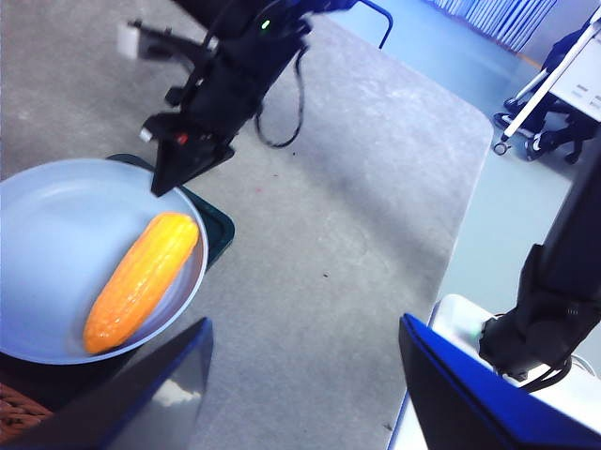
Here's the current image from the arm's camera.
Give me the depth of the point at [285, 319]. About 17.2 in from the camera.
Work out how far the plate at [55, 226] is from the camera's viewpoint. About 16.2 in from the camera.
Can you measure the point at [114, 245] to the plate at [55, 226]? It's about 2.2 in.
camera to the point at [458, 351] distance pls About 3.9 in.
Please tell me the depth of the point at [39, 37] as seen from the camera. Approximately 22.1 in.
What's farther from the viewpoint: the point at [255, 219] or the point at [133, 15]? The point at [133, 15] is farther.
